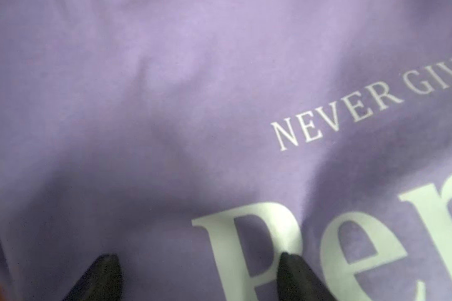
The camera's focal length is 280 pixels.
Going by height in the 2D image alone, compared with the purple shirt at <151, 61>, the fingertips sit lower.
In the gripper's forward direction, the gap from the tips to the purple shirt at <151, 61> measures 3.7 cm.
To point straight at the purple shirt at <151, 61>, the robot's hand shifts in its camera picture up.
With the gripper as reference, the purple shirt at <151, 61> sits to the left.
